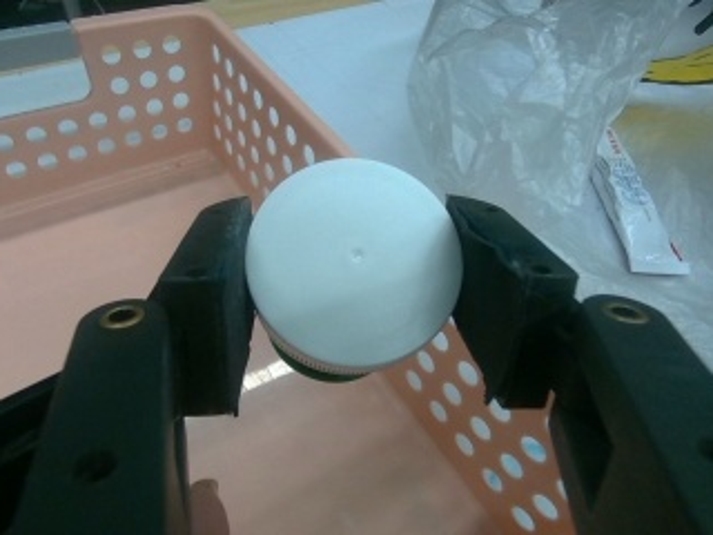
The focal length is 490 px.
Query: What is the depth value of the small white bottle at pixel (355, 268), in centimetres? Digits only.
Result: 8.2
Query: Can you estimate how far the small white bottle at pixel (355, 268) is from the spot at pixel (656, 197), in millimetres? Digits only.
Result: 314
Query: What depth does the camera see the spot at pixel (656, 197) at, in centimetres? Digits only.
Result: 32.5
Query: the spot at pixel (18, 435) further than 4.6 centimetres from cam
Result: Yes
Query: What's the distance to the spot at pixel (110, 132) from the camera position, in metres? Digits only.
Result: 0.245
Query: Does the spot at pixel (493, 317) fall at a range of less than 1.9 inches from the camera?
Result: No
